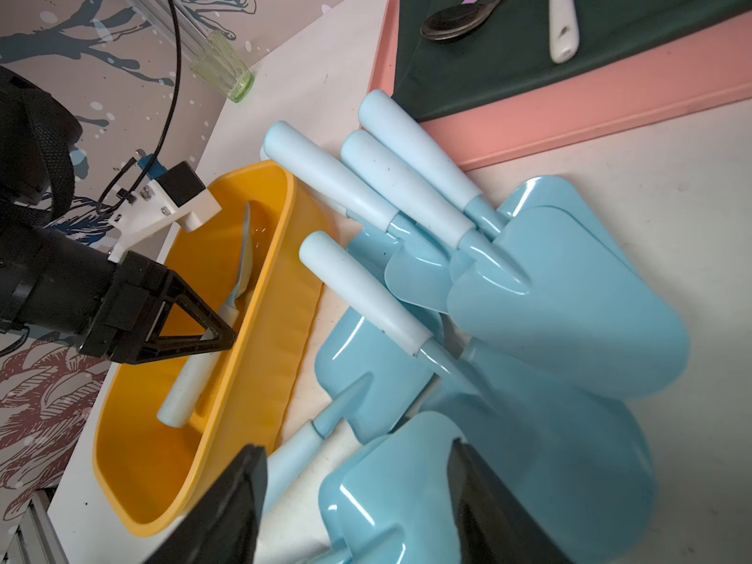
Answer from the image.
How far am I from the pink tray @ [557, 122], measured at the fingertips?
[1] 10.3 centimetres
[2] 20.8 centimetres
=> [2]
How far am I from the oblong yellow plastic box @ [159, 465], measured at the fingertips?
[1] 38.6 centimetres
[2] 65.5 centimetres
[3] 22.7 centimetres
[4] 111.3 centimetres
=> [3]
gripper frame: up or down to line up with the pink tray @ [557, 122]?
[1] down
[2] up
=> [2]
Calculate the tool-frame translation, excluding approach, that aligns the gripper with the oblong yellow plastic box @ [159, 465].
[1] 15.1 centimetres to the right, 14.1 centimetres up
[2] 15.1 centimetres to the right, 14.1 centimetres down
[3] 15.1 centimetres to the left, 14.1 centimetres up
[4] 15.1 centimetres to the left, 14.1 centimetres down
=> [4]
